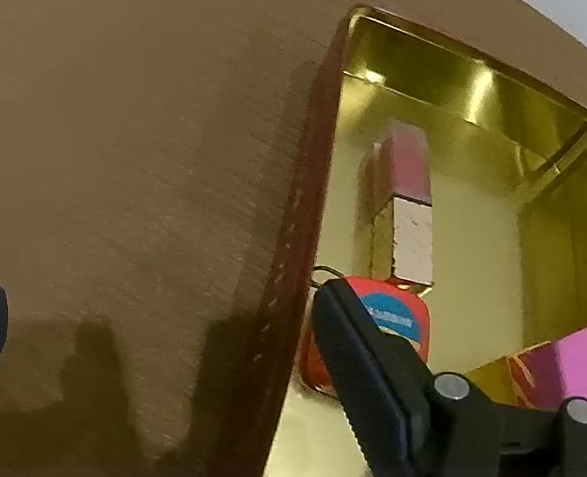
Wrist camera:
**Question:** What distance separates the point at x=454, y=229 from the camera, in centimetres?
**Answer:** Approx. 24.4 centimetres.

**Question:** What distance separates the point at x=539, y=93 from the camera, in centimetres?
**Answer:** Approx. 24.8 centimetres.

**Question:** What distance separates the point at x=155, y=93 from the camera, in centimetres?
**Answer:** Approx. 22.8 centimetres.

**Question:** What distance separates the point at x=196, y=165 from the camera, in centimetres?
**Answer:** Approx. 21.8 centimetres.

